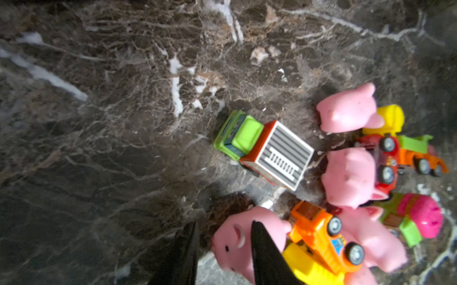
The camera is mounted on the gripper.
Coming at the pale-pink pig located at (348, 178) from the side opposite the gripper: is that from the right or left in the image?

right

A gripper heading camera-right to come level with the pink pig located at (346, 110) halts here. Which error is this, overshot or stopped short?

stopped short

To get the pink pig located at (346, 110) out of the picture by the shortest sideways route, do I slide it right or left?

right

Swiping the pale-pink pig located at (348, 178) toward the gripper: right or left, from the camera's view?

left

